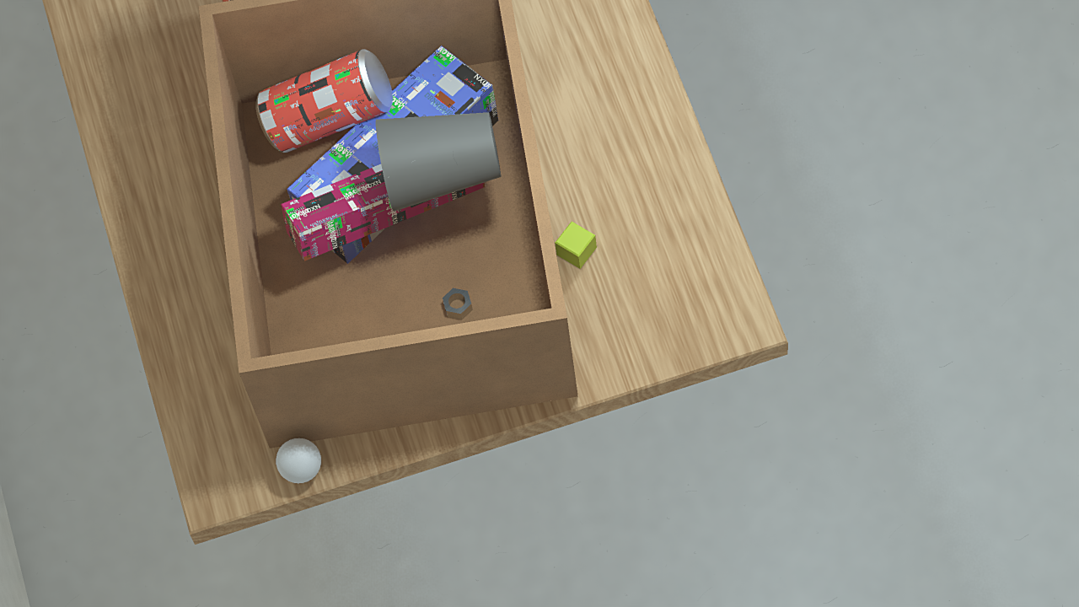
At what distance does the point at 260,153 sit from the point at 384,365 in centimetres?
36.7

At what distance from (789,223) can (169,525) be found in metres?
0.943

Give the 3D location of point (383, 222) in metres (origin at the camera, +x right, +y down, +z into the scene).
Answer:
(-0.150, -0.078, 2.527)

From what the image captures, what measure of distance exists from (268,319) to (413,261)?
0.503 feet

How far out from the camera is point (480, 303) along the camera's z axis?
8.427 ft

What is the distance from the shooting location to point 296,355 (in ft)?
7.777

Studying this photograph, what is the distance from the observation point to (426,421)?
2519 mm

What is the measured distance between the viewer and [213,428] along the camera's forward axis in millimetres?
2532

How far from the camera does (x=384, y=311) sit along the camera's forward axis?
8.439ft

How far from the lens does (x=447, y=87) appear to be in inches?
102.40

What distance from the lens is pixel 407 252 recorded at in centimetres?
260.0

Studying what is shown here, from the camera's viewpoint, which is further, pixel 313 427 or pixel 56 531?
pixel 56 531

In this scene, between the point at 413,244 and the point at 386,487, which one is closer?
the point at 413,244

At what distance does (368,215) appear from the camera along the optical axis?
98.85 inches

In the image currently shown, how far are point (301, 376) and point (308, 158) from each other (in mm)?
340

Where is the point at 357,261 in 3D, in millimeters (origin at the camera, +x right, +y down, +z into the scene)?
(-180, -41, 2599)

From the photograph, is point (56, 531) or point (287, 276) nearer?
point (287, 276)
